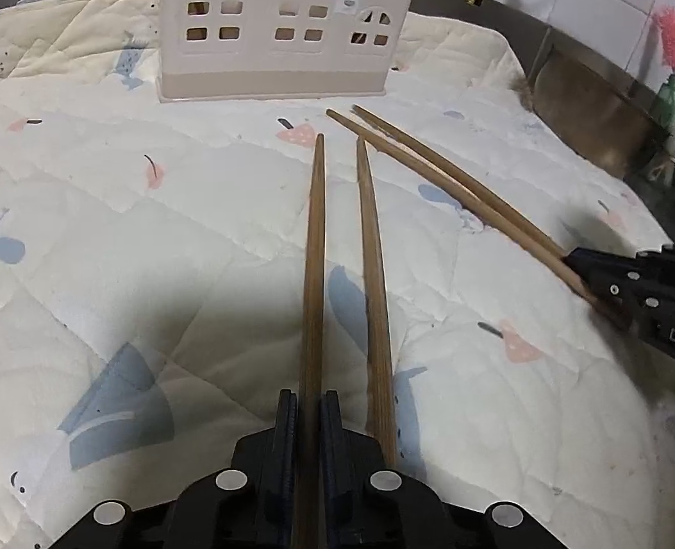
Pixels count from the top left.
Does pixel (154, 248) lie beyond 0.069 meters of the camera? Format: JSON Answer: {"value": true}
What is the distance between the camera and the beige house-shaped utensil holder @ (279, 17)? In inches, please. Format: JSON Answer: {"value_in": 9.0}
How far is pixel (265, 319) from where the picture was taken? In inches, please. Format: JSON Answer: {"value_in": 5.8}
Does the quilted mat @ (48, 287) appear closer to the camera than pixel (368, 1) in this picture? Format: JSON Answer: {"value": true}
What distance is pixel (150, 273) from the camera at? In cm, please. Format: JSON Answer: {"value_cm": 14.9}
